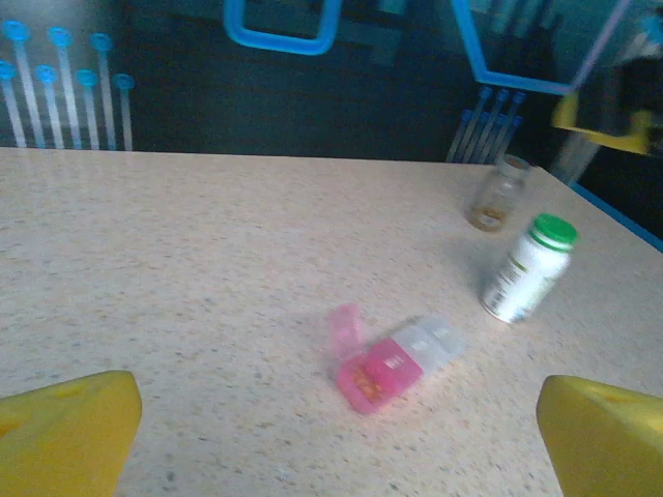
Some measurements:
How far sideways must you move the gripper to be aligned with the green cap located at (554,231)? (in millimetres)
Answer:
189 mm to the right
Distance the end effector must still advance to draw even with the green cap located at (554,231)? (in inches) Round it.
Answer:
~10 in
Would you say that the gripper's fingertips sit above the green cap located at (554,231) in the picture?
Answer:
no
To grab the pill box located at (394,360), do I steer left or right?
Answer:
right
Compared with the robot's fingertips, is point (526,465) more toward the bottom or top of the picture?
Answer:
bottom
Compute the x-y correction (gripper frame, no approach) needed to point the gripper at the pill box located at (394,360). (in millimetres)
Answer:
43 mm to the right, 143 mm down
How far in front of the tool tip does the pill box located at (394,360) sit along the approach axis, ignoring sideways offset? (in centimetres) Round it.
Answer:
~17 cm
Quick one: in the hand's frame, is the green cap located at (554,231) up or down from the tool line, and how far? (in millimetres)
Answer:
73 mm down
